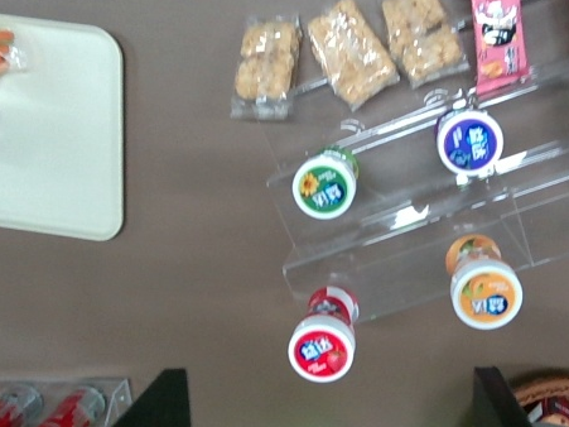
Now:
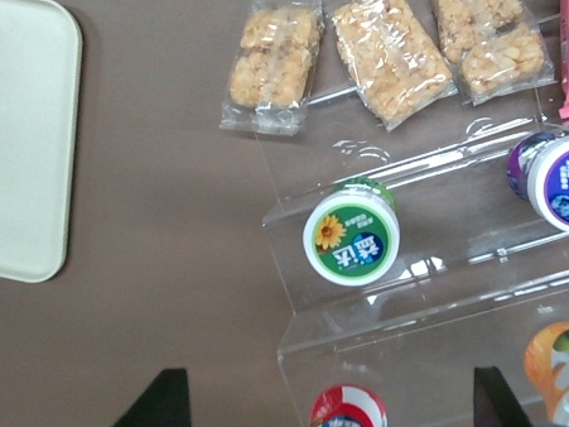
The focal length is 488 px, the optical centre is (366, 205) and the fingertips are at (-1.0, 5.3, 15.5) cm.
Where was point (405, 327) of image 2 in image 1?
[367, 245]
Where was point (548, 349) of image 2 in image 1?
[456, 251]
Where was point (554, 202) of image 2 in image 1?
[451, 156]
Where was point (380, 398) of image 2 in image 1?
[352, 293]
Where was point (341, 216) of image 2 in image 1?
[315, 173]
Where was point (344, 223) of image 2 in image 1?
[318, 177]
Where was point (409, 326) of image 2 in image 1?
[369, 244]
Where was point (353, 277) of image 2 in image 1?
[326, 212]
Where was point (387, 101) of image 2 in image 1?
[350, 89]
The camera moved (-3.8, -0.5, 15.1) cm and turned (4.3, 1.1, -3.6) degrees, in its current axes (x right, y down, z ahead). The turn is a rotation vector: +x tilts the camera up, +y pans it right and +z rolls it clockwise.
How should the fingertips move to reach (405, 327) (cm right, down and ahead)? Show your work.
Match in image 1: (367, 245)
Lens distortion: small
Without the rotation = (367, 245) rotated by (-4.3, -1.1, 3.6) degrees = (354, 282)
Shift in x = 354 - 405 = -51 px
Pixels from centre = 354 - 366 = -12 px
Depth = (focal length · move right - pixels from centre · move ahead) / shift = (488 · (-3.8) - (-12) · 15.1) / (-51) = (-1854.4 - (-181.2)) / (-51) = -1673.2 / (-51) = 32.8 cm
Right of the camera = (x - centre x) · depth / focal length = (405 - 366) · 32.8 / 488 = 2.6 cm
Down from the camera = (y - centre y) · depth / focal length = (327 - 205) · 32.8 / 488 = 8.2 cm
From the fingertips = (right, down, depth) - fingertips = (2.6, 8.2, 32.8) - (-1.0, 5.3, 15.5) = (3.6, 2.9, 17.3) cm
Is that point where the fingertips would close? no
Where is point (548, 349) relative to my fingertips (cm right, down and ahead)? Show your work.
Match in image 1: (456, 251)
Lens distortion: small
Without the rotation = (456, 251) rotated by (-4.3, -1.1, 3.6) degrees = (443, 293)
Shift in x = 443 - 548 = -105 px
Pixels from centre = 443 - 366 = 77 px
Depth = (focal length · move right - pixels from centre · move ahead) / shift = (488 · (-3.8) - 77 · 15.1) / (-105) = (-1854.4 - 1162.7) / (-105) = -3017.1 / (-105) = 28.7 cm
Right of the camera = (x - centre x) · depth / focal length = (548 - 366) · 28.7 / 488 = 10.7 cm
Down from the camera = (y - centre y) · depth / focal length = (349 - 205) · 28.7 / 488 = 8.5 cm
From the fingertips = (right, down, depth) - fingertips = (10.7, 8.5, 28.7) - (-1.0, 5.3, 15.5) = (11.7, 3.2, 13.2) cm
Is that point where the fingertips would close? no
